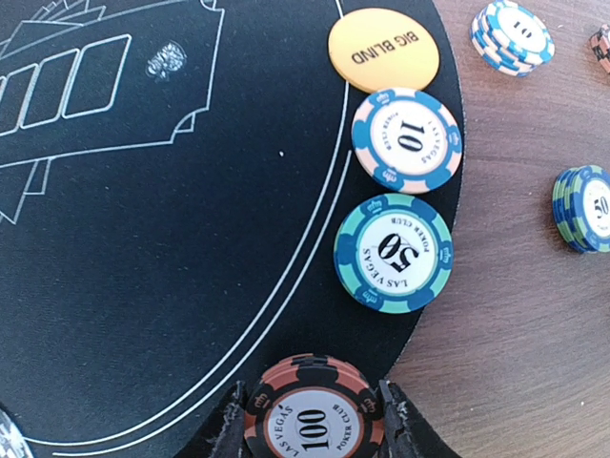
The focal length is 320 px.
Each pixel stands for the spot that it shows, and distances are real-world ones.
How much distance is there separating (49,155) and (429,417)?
0.206 metres

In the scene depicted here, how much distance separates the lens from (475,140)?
12.1 cm

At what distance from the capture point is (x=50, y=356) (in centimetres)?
10.5

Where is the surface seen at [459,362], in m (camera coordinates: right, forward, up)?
(0.058, 0.108, -0.052)

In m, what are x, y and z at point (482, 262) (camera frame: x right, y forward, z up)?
(0.068, 0.114, -0.014)

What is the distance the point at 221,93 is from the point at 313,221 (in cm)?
6.5

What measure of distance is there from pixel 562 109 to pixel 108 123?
22.3 centimetres

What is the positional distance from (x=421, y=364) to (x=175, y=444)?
0.102 metres

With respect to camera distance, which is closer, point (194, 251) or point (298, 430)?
point (298, 430)

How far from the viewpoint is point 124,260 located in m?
0.112

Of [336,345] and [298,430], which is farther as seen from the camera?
[336,345]

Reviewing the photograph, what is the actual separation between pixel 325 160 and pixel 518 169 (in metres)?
0.085

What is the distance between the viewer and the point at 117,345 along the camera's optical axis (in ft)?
0.351

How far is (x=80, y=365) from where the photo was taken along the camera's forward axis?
0.105m

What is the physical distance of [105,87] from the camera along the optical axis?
124 mm

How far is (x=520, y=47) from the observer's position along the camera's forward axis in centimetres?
11.1

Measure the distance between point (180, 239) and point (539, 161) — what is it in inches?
6.20

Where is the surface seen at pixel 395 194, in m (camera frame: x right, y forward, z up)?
(0.031, 0.115, 0.012)

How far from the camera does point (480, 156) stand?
4.73 inches

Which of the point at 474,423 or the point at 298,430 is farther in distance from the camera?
the point at 474,423

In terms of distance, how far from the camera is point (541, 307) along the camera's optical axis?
11.1 centimetres
